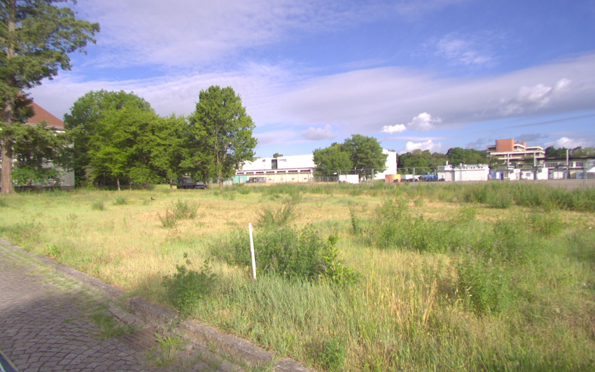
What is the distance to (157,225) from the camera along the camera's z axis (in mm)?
11527

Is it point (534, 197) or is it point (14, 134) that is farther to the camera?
point (14, 134)

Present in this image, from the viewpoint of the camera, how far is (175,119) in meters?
46.2

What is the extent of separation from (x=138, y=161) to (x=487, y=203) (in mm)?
44444

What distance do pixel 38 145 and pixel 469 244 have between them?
129ft

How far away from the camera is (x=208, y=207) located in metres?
18.3

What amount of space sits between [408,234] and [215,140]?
32626 mm

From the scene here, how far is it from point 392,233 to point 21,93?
37293 millimetres

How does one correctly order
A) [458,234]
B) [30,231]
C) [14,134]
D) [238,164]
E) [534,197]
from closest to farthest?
[458,234] < [30,231] < [534,197] < [14,134] < [238,164]

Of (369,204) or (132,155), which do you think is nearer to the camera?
(369,204)

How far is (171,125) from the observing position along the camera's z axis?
46.0 meters

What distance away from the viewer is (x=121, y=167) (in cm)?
4852

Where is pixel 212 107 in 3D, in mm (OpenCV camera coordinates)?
(-8728, -7799, 35732)

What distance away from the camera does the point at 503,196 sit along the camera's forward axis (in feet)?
44.6

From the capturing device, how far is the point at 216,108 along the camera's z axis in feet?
118

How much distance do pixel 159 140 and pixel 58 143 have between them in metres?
12.6

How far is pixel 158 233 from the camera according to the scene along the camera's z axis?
951 cm

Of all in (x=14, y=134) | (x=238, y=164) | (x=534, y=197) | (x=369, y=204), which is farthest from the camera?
(x=238, y=164)

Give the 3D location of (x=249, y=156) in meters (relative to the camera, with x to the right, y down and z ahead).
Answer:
(-5.10, -3.07, 37.53)

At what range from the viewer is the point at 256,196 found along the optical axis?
1022 inches

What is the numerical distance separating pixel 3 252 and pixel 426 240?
9250 millimetres

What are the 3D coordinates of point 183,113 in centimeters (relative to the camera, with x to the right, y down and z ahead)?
(-1530, -946, 4663)
